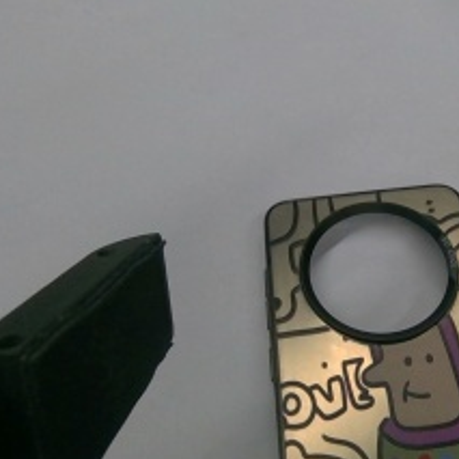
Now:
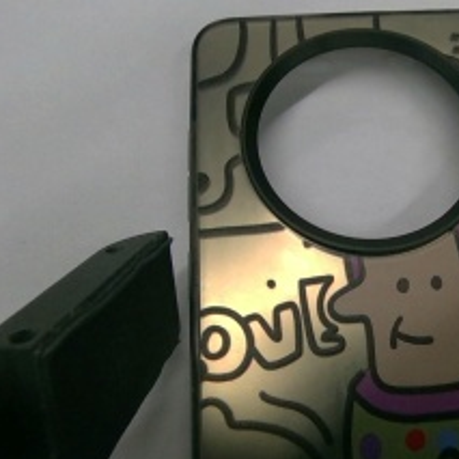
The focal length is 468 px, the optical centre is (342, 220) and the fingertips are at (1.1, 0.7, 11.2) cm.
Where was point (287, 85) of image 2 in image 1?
[324, 239]
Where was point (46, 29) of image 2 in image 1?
[168, 212]
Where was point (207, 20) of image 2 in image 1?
[273, 202]
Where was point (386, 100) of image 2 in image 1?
[388, 245]
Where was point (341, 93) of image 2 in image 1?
[359, 242]
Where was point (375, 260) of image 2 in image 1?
[389, 346]
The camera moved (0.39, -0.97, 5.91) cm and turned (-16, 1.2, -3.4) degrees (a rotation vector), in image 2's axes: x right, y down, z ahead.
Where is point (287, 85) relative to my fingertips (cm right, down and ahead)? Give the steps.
Match in image 1: (324, 239)
Lens distortion: small
With the camera's turn undone = (324, 239) rotated by (16, -1.2, 3.4) degrees = (316, 105)
Disparity in x = 316 - 287 = 29 px
Pixels from centre = 316 - 342 = -26 px
Depth = (focal length · move right - pixels from centre · move ahead) / disparity = (468 · 0.39 - (-26) · 5.91) / 29 = (182.52 - (-153.66)) / 29 = 336.18 / 29 = 11.6 cm
Right of the camera = (x - centre x) · depth / focal length = (287 - 342) · 11.6 / 468 = -1.4 cm
Down from the camera = (y - centre y) · depth / focal length = (85 - 220) · 11.6 / 468 = -3.3 cm
From the fingertips = (right, down, depth) - fingertips = (-1.4, -3.3, 11.6) - (1.1, 0.7, 11.2) = (-2.5, -4.0, 0.4) cm
Between the fingers? no
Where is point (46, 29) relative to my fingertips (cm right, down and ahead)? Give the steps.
Match in image 1: (168, 212)
Lens distortion: small
With the camera's turn undone = (168, 212) rotated by (16, -1.2, 3.4) degrees = (153, 65)
Disparity in x = 153 - 46 = 107 px
Pixels from centre = 153 - 342 = -189 px
Depth = (focal length · move right - pixels from centre · move ahead) / disparity = (468 · 0.39 - (-189) · 5.91) / 107 = (182.52 - (-1116.99)) / 107 = 1299.51 / 107 = 12.1 cm
Right of the camera ≈ -7.8 cm
Down from the camera ≈ -5.0 cm
From the fingertips = (right, down, depth) - fingertips = (-7.8, -5.0, 12.1) - (1.1, 0.7, 11.2) = (-8.9, -5.7, 0.9) cm
Between the fingers? no
